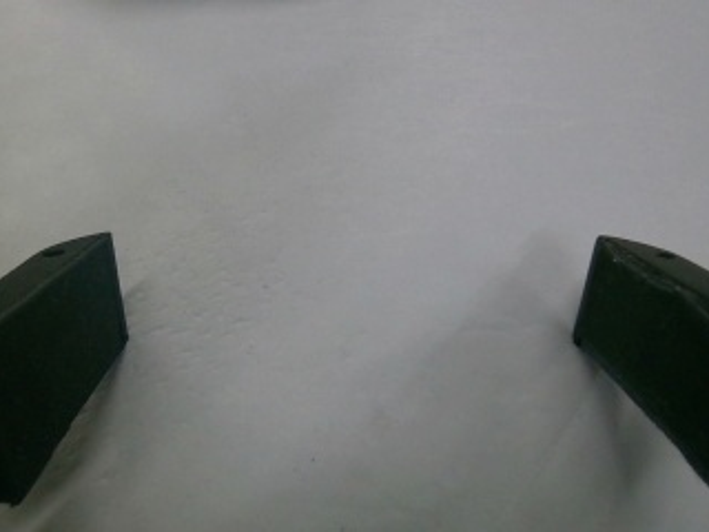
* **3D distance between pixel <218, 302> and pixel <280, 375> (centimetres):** 2.0
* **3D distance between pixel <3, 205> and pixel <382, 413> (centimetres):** 9.4
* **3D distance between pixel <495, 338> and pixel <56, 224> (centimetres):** 9.7
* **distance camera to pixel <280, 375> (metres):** 0.092
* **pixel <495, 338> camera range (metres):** 0.099
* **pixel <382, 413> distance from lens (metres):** 0.091
